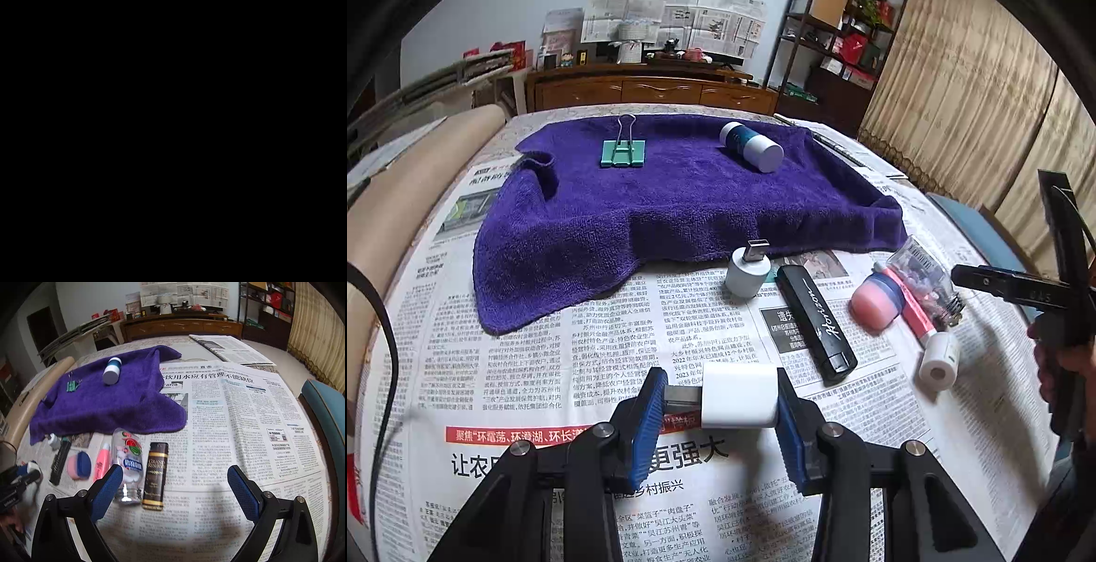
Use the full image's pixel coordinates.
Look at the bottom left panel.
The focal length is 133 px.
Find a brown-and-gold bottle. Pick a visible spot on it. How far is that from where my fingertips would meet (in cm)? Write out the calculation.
Where the fingertips would meet: at (176, 465), depth ≈ 12.9 cm
Brown-and-gold bottle: at (156, 473), depth ≈ 13.8 cm
Forward = object depth − fingertip depth = 13.8 − 12.9 = 0.9 cm
Right of the fingertips ≈ -2.1 cm
Down from the fingertips ≈ 1.1 cm
Distance = √(forward² + right² + down²) = √(0.9² + (-2.1)² + 1.1²) = 2.5 cm
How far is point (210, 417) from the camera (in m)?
0.188
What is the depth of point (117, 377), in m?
0.244
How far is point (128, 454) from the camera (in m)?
0.131
